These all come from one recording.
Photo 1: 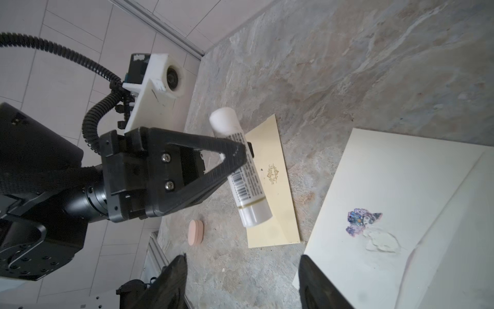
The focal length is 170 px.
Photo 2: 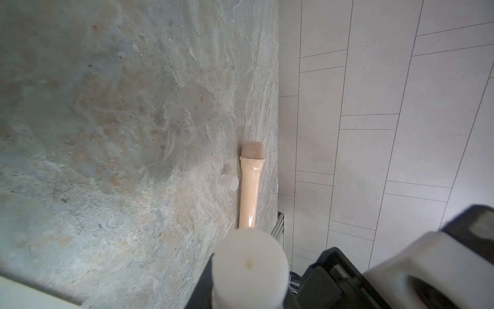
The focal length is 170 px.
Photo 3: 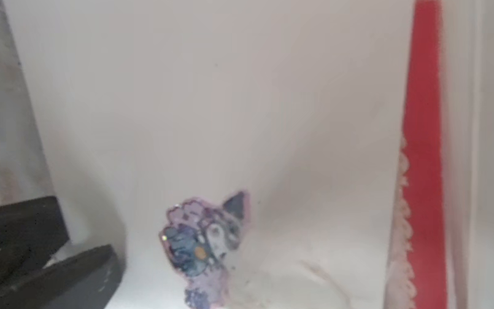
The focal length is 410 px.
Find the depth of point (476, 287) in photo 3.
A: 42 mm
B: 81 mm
B: 81 mm
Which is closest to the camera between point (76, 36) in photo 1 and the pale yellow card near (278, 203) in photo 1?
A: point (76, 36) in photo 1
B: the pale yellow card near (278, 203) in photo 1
B: the pale yellow card near (278, 203) in photo 1
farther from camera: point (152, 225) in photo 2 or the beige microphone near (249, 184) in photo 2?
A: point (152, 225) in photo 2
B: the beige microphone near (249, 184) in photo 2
B: the beige microphone near (249, 184) in photo 2
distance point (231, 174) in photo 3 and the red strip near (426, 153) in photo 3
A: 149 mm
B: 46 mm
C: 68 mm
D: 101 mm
B: 46 mm
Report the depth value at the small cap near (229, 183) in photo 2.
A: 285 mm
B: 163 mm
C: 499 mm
A: 285 mm
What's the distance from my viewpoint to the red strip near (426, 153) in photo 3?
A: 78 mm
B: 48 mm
A: 78 mm
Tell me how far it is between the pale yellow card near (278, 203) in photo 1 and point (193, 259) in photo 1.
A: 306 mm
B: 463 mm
A: 306 mm
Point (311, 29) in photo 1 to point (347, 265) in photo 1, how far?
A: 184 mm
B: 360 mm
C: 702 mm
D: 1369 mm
B: 360 mm
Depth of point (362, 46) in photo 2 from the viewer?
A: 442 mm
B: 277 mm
A: 442 mm
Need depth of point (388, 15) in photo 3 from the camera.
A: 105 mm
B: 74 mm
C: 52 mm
B: 74 mm
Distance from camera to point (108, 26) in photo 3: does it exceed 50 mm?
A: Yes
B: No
A: Yes
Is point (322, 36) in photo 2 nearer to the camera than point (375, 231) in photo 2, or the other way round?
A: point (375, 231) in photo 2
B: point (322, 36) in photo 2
B: point (322, 36) in photo 2
